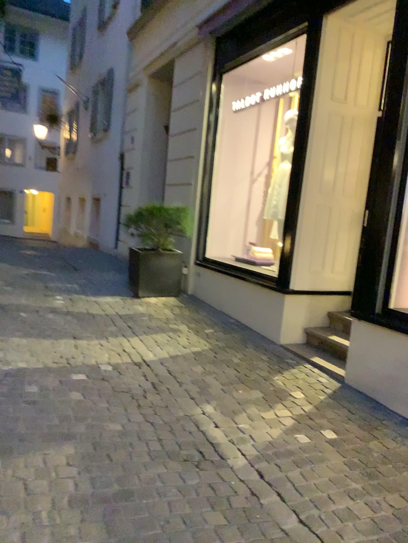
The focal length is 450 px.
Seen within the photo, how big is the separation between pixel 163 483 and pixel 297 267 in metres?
2.77

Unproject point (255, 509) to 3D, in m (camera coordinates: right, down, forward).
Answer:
(0.24, 1.12, 2.08)

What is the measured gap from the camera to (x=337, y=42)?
4277 mm

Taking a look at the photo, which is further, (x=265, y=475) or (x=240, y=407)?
(x=240, y=407)

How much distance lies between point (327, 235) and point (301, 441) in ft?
7.95

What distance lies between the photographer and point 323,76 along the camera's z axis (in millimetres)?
4281

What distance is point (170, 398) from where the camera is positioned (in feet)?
10.1

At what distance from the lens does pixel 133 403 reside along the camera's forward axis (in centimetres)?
292

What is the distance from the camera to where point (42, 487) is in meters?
1.94

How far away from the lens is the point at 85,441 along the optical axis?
2.35 meters

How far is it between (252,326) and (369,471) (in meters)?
2.35

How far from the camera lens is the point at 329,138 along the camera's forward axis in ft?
14.4

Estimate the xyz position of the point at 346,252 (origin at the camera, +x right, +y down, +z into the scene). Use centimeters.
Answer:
(152, -14, 477)

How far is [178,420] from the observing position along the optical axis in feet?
9.14

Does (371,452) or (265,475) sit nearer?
(265,475)

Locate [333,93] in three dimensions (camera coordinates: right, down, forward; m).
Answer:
(1.26, -1.67, 4.36)

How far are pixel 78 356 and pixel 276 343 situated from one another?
6.30 feet

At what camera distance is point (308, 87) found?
4.25 meters

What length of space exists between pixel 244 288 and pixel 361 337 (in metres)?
1.68

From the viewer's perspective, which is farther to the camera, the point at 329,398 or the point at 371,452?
the point at 329,398

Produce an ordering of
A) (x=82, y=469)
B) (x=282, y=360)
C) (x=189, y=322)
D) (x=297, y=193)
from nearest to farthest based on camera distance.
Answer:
(x=82, y=469), (x=282, y=360), (x=297, y=193), (x=189, y=322)

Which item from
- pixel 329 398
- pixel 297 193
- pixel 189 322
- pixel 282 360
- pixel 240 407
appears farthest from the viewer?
pixel 189 322

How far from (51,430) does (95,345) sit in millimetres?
1480
